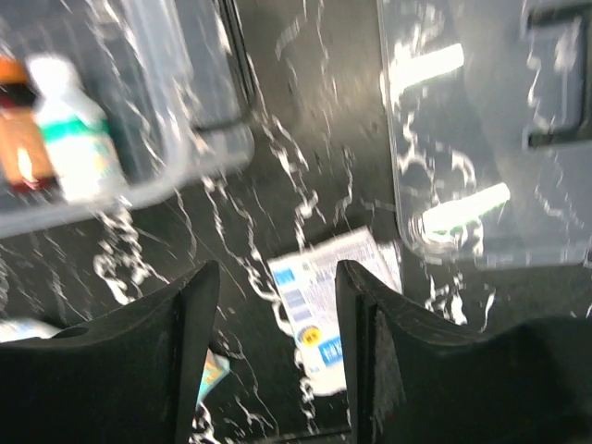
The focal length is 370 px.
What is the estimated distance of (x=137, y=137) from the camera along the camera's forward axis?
29.4 centimetres

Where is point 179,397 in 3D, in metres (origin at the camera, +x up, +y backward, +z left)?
(-0.044, -0.093, 0.030)

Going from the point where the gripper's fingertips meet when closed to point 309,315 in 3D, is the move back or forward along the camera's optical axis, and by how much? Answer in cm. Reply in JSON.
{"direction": "forward", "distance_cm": 12.6}

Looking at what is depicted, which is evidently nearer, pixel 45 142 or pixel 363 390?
pixel 363 390

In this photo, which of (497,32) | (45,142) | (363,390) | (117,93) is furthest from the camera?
(117,93)

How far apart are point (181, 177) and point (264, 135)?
11.9cm

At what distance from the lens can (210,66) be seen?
10.60 inches

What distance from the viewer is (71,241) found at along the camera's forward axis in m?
0.331

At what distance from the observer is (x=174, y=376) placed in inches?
3.50

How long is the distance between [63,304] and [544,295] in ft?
1.372

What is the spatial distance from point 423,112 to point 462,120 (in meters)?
0.026

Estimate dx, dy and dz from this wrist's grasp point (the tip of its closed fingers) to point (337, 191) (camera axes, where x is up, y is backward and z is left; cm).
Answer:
(4.2, -12.5, -3.9)

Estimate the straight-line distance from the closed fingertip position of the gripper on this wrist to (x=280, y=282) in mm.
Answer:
132

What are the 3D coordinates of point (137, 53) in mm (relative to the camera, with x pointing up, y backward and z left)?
(132, -277, 123)

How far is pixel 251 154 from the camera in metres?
0.280

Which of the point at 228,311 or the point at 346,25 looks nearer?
the point at 346,25

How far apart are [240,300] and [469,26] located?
262mm

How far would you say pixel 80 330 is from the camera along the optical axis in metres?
0.074

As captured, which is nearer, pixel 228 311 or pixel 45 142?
pixel 45 142

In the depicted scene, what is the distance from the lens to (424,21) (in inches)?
9.30

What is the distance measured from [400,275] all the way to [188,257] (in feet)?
0.575

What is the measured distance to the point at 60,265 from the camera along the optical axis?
340mm

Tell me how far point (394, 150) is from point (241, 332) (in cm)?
19.8

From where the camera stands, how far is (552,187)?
0.245 metres

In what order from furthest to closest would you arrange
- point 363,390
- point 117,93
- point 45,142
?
1. point 117,93
2. point 45,142
3. point 363,390

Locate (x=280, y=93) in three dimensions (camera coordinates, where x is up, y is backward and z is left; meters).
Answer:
(0.096, -0.265, 0.012)

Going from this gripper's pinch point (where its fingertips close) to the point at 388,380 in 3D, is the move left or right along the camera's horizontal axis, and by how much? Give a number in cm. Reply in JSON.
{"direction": "right", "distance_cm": 2.6}
